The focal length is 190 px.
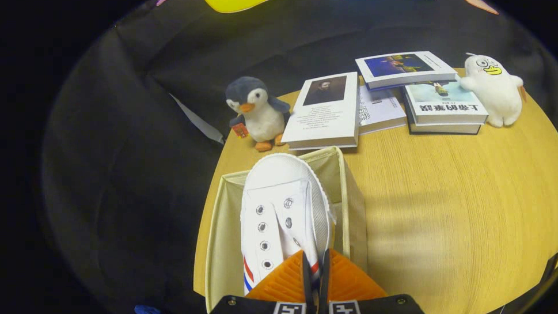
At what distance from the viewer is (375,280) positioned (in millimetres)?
221

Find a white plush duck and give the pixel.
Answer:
[495,88]

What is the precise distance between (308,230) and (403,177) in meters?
0.28

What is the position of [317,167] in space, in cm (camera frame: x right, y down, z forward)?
(4.9, 1.6, 24.1)

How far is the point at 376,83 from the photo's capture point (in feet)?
1.19

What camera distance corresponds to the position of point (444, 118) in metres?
0.25

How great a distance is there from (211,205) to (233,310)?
0.57 m

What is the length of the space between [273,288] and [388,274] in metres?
0.27

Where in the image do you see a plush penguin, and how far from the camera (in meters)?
(255, 112), 0.464 meters

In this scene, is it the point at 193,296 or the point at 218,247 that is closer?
the point at 218,247

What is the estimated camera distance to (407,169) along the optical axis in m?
0.30

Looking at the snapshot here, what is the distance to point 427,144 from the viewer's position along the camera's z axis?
30.3cm

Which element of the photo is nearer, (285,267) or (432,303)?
(285,267)

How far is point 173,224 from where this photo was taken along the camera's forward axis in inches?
30.15

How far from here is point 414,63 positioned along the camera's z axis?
0.33 meters

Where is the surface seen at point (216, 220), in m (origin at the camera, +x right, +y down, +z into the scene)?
(-0.101, 0.108, 0.267)

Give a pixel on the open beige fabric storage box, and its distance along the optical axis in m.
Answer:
(218, 240), 0.253 m

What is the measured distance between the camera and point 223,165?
0.67 meters

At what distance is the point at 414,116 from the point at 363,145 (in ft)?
0.46

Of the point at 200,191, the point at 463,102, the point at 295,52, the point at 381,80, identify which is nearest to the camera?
the point at 463,102
